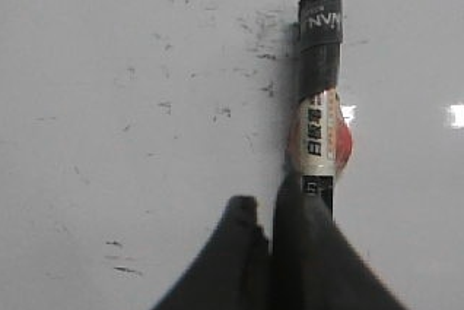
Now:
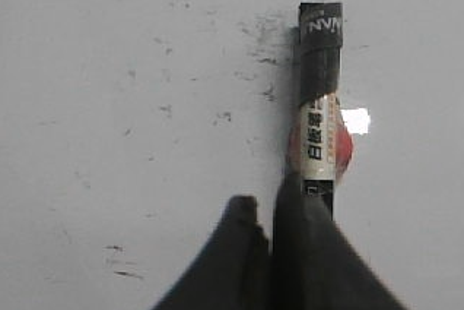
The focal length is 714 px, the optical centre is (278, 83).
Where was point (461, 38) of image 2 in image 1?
[461, 34]
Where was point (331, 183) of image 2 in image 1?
[331, 179]
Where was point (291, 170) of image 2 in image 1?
[290, 168]
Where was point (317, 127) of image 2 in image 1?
[316, 123]
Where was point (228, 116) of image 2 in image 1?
[227, 112]
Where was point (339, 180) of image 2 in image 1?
[338, 176]
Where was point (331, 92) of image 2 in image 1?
[331, 88]
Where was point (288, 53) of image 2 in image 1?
[287, 49]
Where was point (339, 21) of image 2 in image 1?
[338, 16]
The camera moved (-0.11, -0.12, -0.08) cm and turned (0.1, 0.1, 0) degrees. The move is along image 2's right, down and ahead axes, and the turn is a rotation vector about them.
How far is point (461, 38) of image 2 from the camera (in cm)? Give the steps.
Same point in image 1: (461, 34)
Lens distortion: small
Without the rotation = (461, 34) rotated by (-0.1, -0.1, 0) degrees = (460, 35)
Parallax in y = 35 - 38 = -3 px, too small to triangulate
Depth ≈ 35.5 cm
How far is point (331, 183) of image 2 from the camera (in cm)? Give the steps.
Same point in image 1: (331, 179)
Lens distortion: small
Without the rotation = (331, 179) rotated by (-0.1, -0.1, 0) degrees = (330, 180)
Parallax in y = 180 - 183 = -3 px, too small to triangulate
Depth ≈ 33.3 cm
